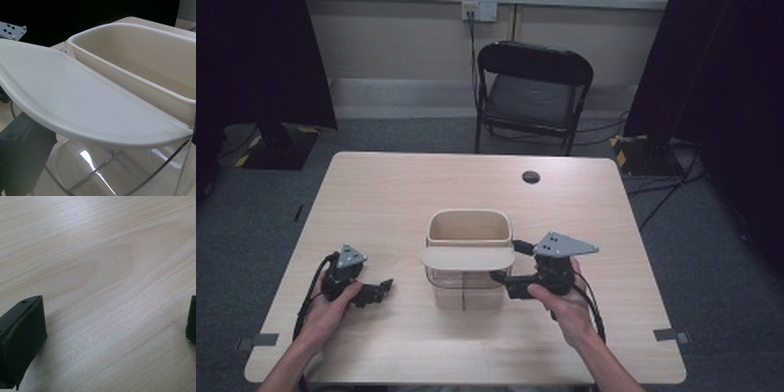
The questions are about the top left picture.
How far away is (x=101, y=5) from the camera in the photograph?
0.909 meters

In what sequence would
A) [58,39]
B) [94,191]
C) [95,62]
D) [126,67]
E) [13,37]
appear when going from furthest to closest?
[58,39] → [13,37] → [126,67] → [94,191] → [95,62]

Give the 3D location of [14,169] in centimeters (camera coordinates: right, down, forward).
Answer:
(-2.9, 2.5, 7.1)

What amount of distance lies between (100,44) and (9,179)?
0.195m

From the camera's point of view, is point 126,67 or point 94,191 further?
point 126,67

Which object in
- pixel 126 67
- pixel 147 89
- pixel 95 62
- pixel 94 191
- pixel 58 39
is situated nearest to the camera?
pixel 147 89

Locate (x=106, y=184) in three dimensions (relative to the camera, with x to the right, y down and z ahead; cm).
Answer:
(1.0, 10.0, 22.7)

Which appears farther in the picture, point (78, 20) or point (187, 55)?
point (78, 20)

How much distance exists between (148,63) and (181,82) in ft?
0.153

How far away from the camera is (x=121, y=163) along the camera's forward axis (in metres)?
0.245

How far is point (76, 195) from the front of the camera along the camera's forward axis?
223 mm

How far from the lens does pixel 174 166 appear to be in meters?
0.113

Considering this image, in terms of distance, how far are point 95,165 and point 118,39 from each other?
15.9 cm

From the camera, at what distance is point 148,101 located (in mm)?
144

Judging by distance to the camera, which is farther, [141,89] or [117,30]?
[117,30]

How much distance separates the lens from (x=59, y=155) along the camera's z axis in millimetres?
269

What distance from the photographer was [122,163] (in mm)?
245

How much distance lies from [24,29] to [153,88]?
11.00 inches

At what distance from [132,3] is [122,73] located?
991 mm

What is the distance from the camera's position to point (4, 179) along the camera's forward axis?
72mm

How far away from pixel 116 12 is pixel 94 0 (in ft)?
0.471

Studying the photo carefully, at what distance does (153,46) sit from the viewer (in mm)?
212

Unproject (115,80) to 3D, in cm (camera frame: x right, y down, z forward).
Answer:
(1.5, -1.5, 16.6)
